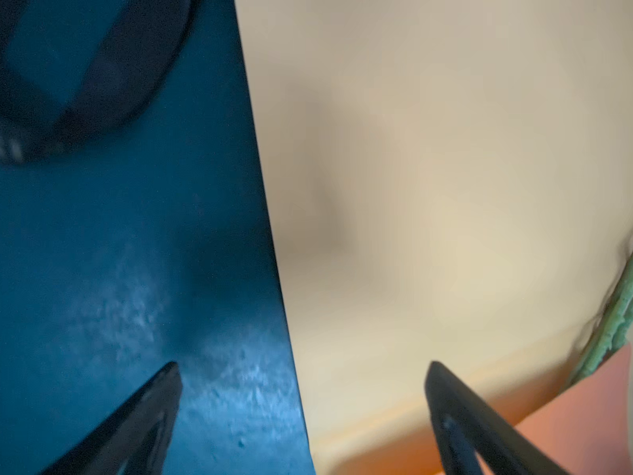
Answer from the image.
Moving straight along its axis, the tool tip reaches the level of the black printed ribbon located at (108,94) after 57 millimetres.
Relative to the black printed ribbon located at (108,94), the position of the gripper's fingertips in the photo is lower.
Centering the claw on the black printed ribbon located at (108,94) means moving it 77 millimetres to the left and 86 millimetres up.
